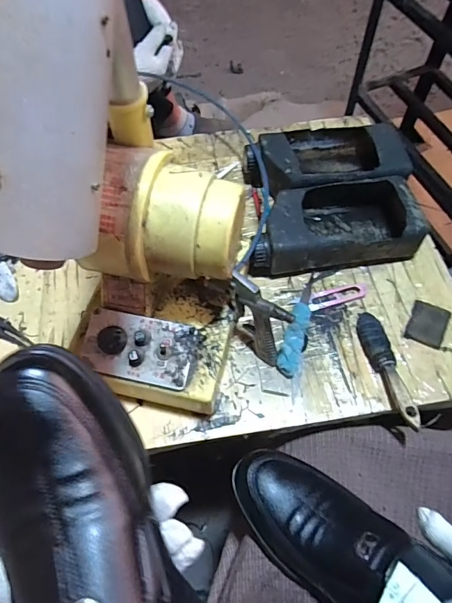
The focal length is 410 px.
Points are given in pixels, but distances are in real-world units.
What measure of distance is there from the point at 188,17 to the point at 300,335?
6.717ft

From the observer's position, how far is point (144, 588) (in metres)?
0.22

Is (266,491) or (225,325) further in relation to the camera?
(225,325)

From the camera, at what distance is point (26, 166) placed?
20.8 centimetres

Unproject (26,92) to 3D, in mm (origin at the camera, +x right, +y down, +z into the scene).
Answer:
(-93, -97, 193)

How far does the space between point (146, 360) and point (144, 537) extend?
0.21 metres

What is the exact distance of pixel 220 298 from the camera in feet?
1.56

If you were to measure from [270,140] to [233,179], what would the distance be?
0.08 metres

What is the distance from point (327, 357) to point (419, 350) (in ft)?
0.36

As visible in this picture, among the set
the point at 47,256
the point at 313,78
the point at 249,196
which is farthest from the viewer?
the point at 313,78

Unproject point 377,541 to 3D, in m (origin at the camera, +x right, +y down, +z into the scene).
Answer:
(0.123, 0.194, 0.336)

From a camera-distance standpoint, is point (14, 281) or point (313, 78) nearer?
point (14, 281)

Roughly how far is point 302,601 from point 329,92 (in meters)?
1.66

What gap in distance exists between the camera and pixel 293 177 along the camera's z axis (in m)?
0.57

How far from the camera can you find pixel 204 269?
37.6 cm

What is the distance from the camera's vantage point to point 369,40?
0.93 metres

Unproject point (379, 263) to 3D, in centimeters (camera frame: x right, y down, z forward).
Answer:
(22.1, -5.5, 59.8)

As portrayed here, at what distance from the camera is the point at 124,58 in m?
0.32

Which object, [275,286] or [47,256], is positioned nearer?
[47,256]

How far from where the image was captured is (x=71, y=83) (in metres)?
0.20

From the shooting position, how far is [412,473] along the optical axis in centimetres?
46.3

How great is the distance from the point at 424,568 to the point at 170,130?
1159 mm

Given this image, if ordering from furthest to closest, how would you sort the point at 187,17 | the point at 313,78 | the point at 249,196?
the point at 187,17, the point at 313,78, the point at 249,196
